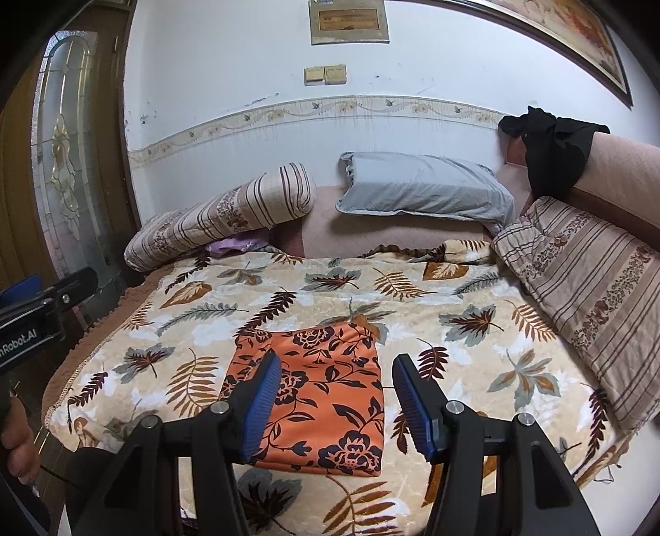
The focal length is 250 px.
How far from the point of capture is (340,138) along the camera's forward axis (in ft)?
3.010

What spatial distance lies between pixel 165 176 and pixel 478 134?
1.531 m

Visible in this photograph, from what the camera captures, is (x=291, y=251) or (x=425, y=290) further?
(x=291, y=251)

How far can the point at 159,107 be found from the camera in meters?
0.807

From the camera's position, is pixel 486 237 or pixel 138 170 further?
pixel 138 170

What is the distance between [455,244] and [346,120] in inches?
26.00

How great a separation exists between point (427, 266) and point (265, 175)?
1.857 ft

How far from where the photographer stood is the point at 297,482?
257 millimetres

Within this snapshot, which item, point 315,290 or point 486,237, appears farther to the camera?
point 486,237

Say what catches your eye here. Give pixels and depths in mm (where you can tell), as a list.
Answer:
- striped cushion (586,280)
- leaf-patterned blanket (454,330): 501 mm
- black garment (549,149)

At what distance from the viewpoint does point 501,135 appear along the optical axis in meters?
0.818

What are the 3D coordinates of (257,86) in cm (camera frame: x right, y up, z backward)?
(-33.7, 88.4, -80.0)

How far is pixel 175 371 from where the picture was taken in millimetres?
420

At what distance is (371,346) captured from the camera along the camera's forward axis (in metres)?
0.433

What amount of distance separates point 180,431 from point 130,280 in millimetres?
1384

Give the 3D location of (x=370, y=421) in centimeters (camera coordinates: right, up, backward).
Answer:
(4.5, -16.5, -28.8)

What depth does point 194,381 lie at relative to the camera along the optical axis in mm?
402

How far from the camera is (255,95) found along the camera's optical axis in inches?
32.33
